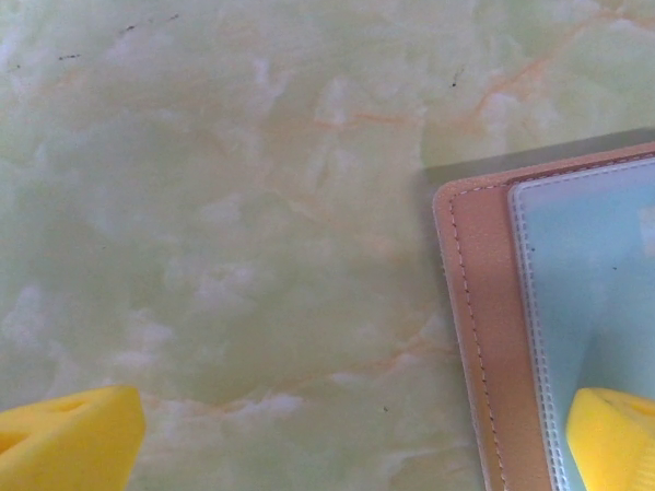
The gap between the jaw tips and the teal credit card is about 0.066 m.
